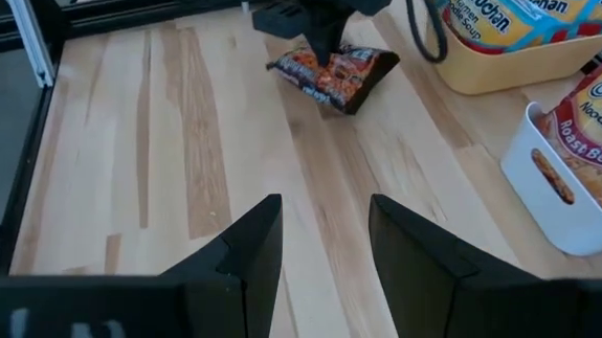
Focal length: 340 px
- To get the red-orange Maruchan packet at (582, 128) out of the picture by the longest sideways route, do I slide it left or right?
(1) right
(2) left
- (2) left
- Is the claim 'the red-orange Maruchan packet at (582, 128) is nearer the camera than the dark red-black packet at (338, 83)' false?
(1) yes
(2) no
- (2) no
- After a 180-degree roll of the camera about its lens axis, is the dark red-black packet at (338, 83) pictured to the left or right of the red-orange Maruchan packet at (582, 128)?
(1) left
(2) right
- (2) right
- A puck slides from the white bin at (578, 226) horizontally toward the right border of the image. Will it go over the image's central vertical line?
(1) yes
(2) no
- (2) no
